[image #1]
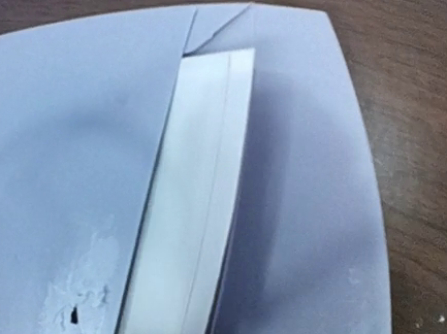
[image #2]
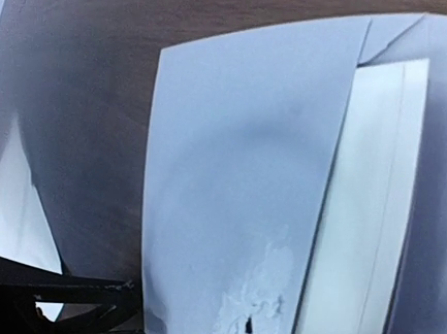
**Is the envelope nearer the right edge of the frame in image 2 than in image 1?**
yes

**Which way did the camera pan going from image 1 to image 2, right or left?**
left

